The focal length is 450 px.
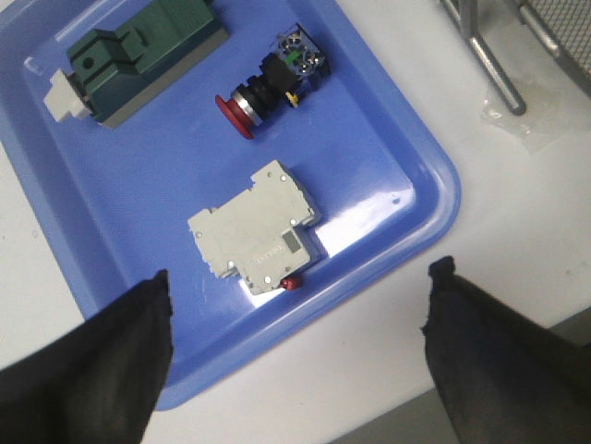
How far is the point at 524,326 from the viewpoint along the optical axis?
0.085 metres

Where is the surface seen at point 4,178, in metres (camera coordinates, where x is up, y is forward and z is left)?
(0.019, 0.379, 0.242)

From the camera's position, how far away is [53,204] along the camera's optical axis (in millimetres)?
334

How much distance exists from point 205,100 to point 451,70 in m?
0.176

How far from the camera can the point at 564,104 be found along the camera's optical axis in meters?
0.286

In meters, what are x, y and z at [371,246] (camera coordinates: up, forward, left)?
(-0.029, 0.291, -0.048)

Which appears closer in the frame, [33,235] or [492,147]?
[492,147]

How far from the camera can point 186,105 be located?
1.128 ft

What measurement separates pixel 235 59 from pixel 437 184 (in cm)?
17.5

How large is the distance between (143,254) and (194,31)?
164 mm

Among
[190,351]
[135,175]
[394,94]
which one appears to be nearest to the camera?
[394,94]

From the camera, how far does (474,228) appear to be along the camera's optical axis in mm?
291

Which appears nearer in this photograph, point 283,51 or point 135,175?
point 283,51

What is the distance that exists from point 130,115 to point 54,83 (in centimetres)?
5.4

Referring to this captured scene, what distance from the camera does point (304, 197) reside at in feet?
0.921

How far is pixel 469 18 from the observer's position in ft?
0.897

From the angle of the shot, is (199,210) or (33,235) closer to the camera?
(199,210)

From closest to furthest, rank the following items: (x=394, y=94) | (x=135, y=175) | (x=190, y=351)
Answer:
(x=394, y=94) < (x=190, y=351) < (x=135, y=175)

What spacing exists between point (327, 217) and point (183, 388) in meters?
0.144

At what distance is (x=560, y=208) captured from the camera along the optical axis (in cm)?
28.1

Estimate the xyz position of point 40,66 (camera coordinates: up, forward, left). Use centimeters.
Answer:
(11.2, 37.7, 21.1)

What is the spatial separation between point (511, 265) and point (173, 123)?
0.255m

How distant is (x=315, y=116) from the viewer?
1.049 feet
